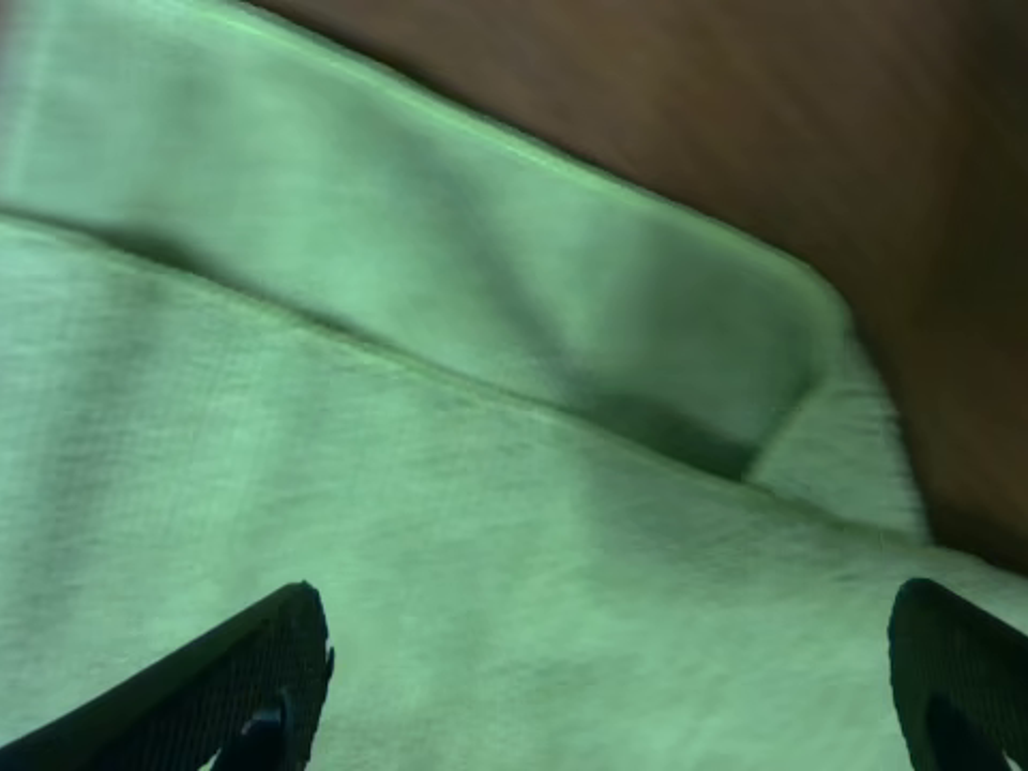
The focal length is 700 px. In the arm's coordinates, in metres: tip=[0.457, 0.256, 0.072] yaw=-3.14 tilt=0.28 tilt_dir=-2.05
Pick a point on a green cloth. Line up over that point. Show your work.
Green cloth: pixel (339, 352)
Going straight down, the gripper lands at: (556, 466)
Gap right in the picture: about -0.050 m
Gap up in the picture: about 0.029 m
Picture right, in the arm's axes = (cos(yaw), sin(yaw)) = (cos(-3.14), sin(-3.14)) = (-1.000, -0.002)
Picture up, in the arm's axes = (-sin(yaw), cos(yaw)) = (0.002, -1.000)
Move = gap right * picture right + gap up * picture up = -0.050 * (-1.000, -0.002) + 0.029 * (0.002, -1.000) = (0.050, -0.029) m
Goal = tip + move = (0.457, 0.256) + (0.050, -0.029) = (0.507, 0.227) m
Length of the move = sqrt(0.050^2 + (-0.029)^2) = 0.058 m
Lined up before the move (within 0.02 m)? 0.058 >= 0.02, so no
